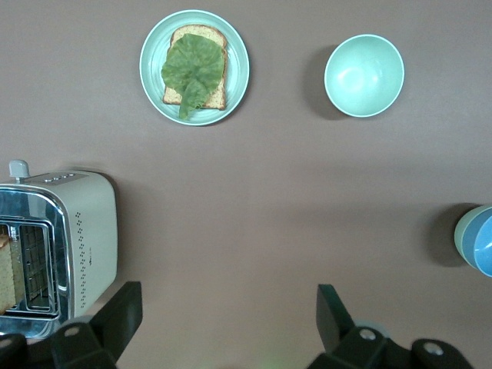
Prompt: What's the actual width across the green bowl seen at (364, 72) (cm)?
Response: Just about 13.2 cm.

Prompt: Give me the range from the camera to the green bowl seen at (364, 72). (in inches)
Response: Maybe 21.4 in.

